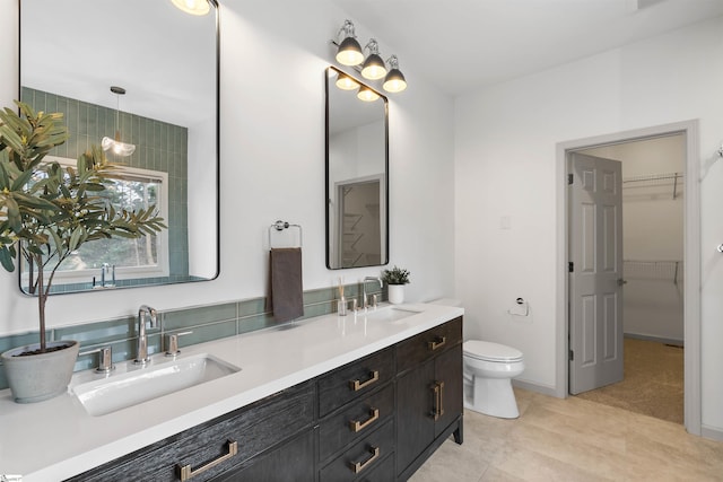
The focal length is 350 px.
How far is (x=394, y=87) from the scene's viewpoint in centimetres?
228

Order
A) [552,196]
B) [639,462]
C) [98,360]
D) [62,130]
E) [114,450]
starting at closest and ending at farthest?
[114,450] < [62,130] < [98,360] < [639,462] < [552,196]

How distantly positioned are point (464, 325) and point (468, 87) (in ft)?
7.28

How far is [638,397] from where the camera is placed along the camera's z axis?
111 inches

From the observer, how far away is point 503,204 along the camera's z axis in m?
3.13

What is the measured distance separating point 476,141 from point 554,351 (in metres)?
1.95

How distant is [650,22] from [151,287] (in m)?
3.28

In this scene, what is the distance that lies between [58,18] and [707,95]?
3442mm

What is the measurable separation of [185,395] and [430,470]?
5.23 ft

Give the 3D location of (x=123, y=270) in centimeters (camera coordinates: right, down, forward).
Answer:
(-86, 11, 126)

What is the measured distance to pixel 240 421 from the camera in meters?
0.99

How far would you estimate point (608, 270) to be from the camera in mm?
3133

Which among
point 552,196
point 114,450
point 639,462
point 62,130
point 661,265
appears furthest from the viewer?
point 661,265

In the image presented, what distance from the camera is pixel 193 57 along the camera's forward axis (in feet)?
4.83

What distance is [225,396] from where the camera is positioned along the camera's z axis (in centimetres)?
96

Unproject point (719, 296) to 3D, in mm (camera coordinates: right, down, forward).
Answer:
(2267, 351, 2223)

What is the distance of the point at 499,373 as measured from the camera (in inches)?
98.1

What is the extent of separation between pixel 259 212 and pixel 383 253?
1.04 metres

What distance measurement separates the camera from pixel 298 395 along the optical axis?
1158mm

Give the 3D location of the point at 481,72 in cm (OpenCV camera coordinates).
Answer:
(101, -142, 295)

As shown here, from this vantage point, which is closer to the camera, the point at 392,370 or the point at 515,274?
the point at 392,370

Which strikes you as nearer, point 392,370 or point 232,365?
point 232,365

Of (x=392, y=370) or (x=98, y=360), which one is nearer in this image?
(x=98, y=360)
